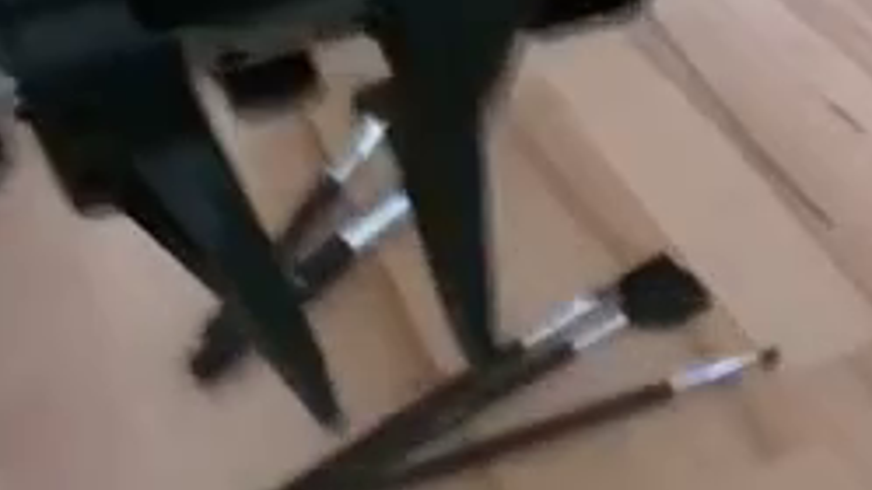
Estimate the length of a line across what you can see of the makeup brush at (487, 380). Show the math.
Actual size ≈ 14.8 cm
Edges: (281, 483), (695, 277)
Apparent size = √((695 - 281)² + (483 - 277)²) = 462 px
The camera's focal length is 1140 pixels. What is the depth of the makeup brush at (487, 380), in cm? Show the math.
Distance from the camera = focal length × actual size / apparent size = 1140 × 14.8 / 462 = 36.5 cm
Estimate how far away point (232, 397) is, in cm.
35.6
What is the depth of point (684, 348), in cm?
35.7
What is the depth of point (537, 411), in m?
0.345
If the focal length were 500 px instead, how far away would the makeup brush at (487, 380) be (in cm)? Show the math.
Distance from the camera = focal length × actual size / apparent size = 500 × 14.8 / 462 = 16.0 cm
